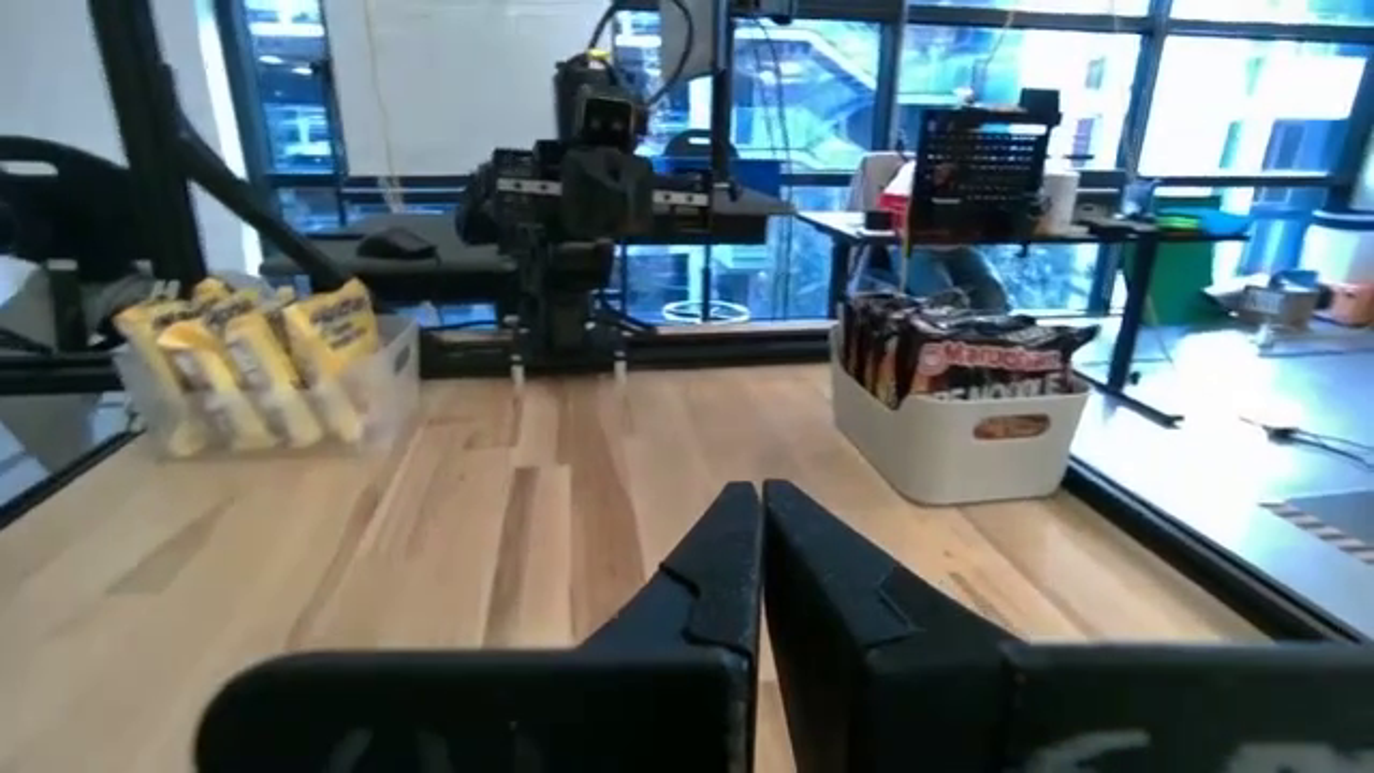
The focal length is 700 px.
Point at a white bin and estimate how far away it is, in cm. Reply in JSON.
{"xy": [947, 469], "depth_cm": 48.0}
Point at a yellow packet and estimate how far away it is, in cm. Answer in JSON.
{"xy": [194, 346], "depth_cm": 50.5}
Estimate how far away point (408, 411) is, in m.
0.621
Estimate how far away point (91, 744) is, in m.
0.292
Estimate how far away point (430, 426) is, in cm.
61.5
